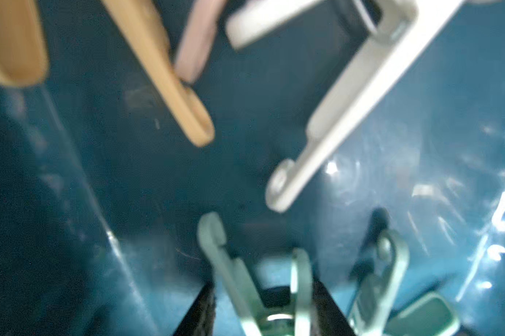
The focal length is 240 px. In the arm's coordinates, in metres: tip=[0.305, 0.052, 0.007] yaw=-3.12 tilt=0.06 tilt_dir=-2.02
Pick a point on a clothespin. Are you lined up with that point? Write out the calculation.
Clothespin: pixel (277, 321)
Where the gripper would land: (257, 296)
Offset right in the image ≈ 0.007 m
Offset up in the image ≈ -0.003 m
Image right, in the arm's axes = (cos(yaw), sin(yaw)) = (cos(-3.12), sin(-3.12)) = (-1.000, -0.022)
Image up, in the arm's axes = (-sin(yaw), cos(yaw)) = (0.022, -1.000)
Move = offset right * image right + offset up * image up = 0.007 * (-1.000, -0.022) + (-0.003) * (0.022, -1.000) = (-0.007, 0.003) m
Goal = tip + move = (0.305, 0.052) + (-0.007, 0.003) = (0.298, 0.055) m
Distance to move = sqrt((-0.007)^2 + 0.003^2) = 0.008 m
Lined up (within 0.02 m)? 0.008 < 0.02, so yes
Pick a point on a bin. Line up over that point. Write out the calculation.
Bin: pixel (8, 246)
Where the gripper would land: (257, 296)
Offset right in the image ≈ -0.060 m
Offset up in the image ≈ 0.043 m
Image right, in the arm's axes = (cos(yaw), sin(yaw)) = (cos(-3.12), sin(-3.12)) = (-1.000, -0.022)
Image up, in the arm's axes = (-sin(yaw), cos(yaw)) = (0.022, -1.000)
Move = offset right * image right + offset up * image up = -0.060 * (-1.000, -0.022) + 0.043 * (0.022, -1.000) = (0.061, -0.042) m
Goal = tip + move = (0.305, 0.052) + (0.061, -0.042) = (0.366, 0.010) m
Distance to move = sqrt(0.061^2 + (-0.042)^2) = 0.074 m
Lined up before the move (within 0.02 m)? 0.074 >= 0.02, so no
